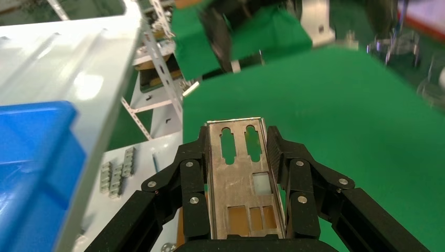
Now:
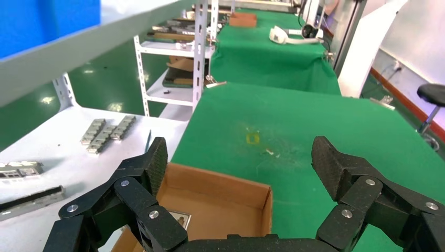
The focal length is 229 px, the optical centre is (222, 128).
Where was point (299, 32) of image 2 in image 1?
out of view
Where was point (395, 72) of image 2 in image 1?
out of view
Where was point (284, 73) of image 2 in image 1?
[248, 38]
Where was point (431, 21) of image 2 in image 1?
out of view
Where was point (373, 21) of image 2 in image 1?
out of view
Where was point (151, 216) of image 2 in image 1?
on the gripper
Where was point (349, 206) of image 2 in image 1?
on the gripper
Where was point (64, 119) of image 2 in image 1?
hidden
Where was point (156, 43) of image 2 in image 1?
hidden
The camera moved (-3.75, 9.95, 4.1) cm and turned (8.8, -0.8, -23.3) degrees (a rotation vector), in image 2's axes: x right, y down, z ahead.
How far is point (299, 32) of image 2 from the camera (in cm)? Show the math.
In image 1: out of view, so can't triangulate
Depth ~ 138.4 cm
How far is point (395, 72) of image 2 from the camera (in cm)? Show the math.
In image 1: out of view, so can't triangulate
Depth ~ 276.6 cm
